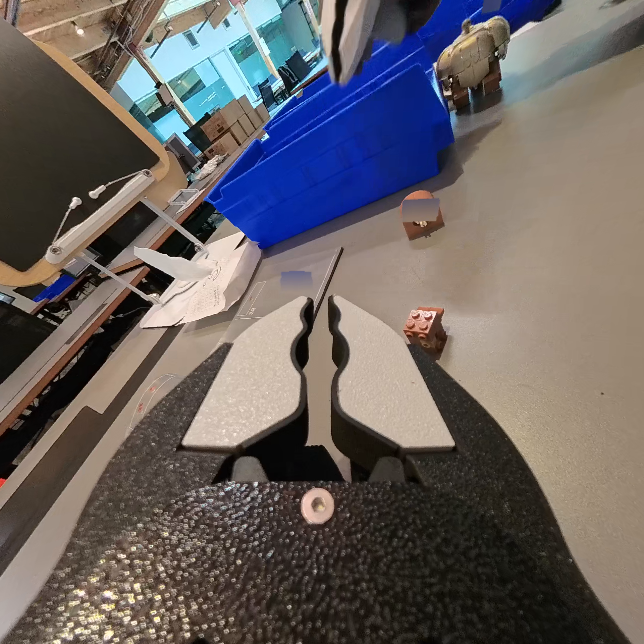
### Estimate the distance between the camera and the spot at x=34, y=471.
358 millimetres.

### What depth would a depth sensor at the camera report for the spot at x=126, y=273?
1677 millimetres.

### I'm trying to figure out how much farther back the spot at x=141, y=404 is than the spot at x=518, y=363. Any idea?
95 millimetres.

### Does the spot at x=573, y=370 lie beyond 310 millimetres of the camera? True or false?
False.

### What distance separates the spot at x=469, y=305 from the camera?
180 millimetres.

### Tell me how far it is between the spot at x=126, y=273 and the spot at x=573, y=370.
2070 millimetres.

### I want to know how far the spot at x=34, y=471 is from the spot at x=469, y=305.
552 millimetres.

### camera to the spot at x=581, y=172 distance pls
199 millimetres.

